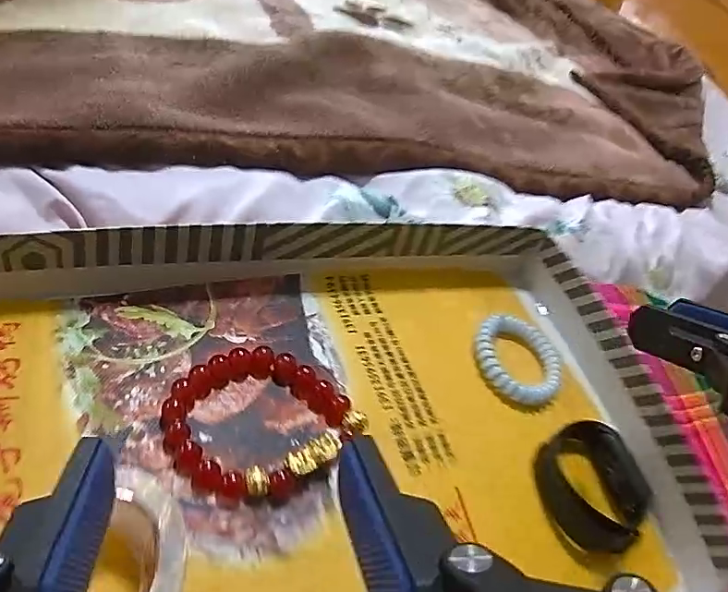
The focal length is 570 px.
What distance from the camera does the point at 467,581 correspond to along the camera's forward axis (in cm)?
7.7

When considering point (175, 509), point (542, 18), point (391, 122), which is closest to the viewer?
point (175, 509)

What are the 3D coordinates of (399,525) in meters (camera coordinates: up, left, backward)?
(-0.038, -0.007, -0.091)

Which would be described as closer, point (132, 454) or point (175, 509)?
point (175, 509)

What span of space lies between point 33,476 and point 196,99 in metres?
0.393

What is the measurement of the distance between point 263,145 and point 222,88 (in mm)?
109

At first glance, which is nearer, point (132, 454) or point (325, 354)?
point (132, 454)

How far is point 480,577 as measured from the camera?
0.077m

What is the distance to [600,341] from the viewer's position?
0.299 metres

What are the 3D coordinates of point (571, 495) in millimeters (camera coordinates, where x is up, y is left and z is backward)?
(-83, -93, -224)

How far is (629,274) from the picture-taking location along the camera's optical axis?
22.17 inches

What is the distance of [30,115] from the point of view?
0.369m

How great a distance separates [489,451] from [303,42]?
0.552m

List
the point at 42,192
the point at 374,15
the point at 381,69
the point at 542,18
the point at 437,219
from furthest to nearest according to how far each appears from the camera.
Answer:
the point at 542,18 → the point at 374,15 → the point at 381,69 → the point at 437,219 → the point at 42,192

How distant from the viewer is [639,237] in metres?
0.608

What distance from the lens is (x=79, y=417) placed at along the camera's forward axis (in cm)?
19.1

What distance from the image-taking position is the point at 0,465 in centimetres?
16.5

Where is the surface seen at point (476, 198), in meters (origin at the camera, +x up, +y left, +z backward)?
(0.086, -0.102, -0.497)

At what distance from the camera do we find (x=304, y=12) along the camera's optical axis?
0.769m

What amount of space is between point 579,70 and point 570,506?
1073 mm

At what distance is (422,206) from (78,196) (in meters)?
0.275

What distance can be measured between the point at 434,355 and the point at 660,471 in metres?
0.138
